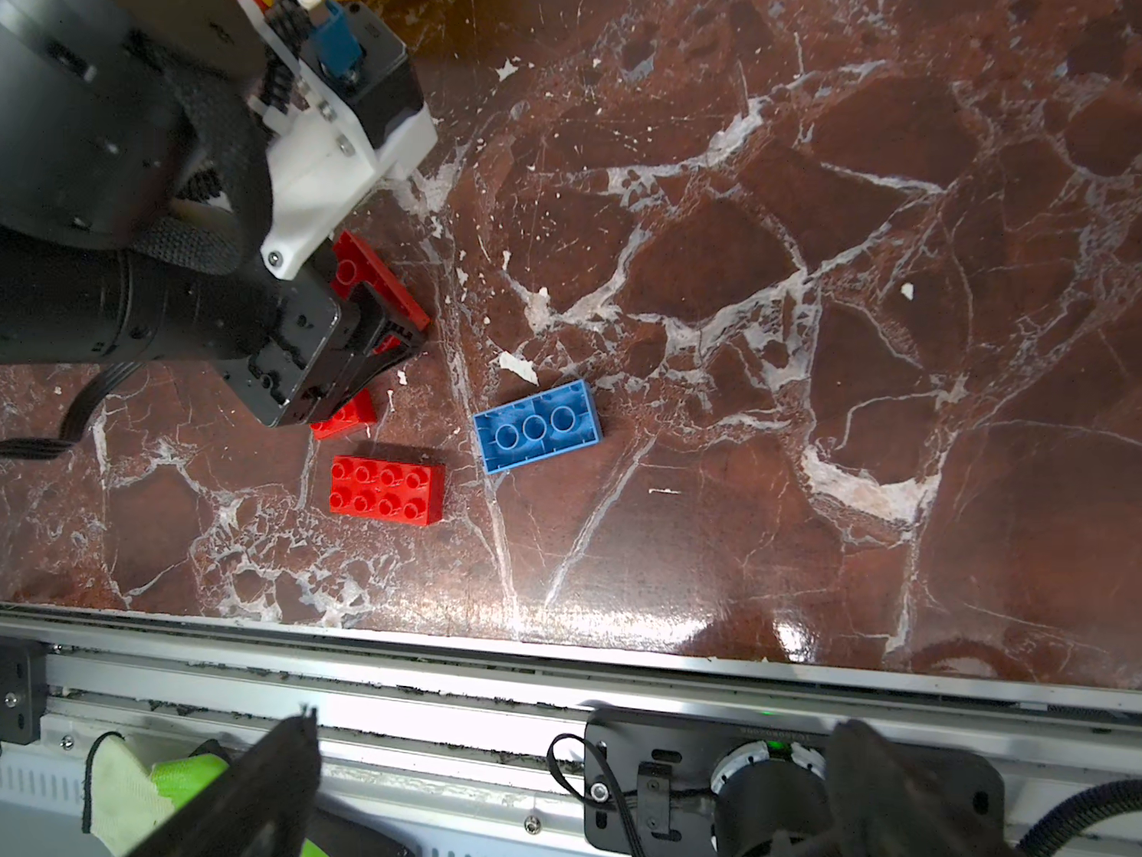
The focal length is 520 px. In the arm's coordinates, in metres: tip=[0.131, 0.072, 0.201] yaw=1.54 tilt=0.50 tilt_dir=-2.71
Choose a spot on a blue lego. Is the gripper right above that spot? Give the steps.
Blue lego: pixel (536, 425)
Spot straight below the gripper: (643, 535)
Gap right in the picture: about -0.057 m
Gap up in the picture: about 0.057 m
Picture right, in the arm's axes = (cos(yaw), sin(yaw)) = (cos(1.54), sin(1.54)) = (0.031, 1.000)
Picture up, in the arm's axes = (-sin(yaw), cos(yaw)) = (-1.000, 0.031)
Move = gap right * picture right + gap up * picture up = -0.057 * (0.031, 1.000) + 0.057 * (-1.000, 0.031) = (-0.059, -0.055) m
Goal = tip + move = (0.131, 0.072) + (-0.059, -0.055) = (0.072, 0.017) m
Distance to move = sqrt((-0.059)^2 + (-0.055)^2) = 0.081 m
Lined up (within 0.02 m)? 0.081 >= 0.02, so no
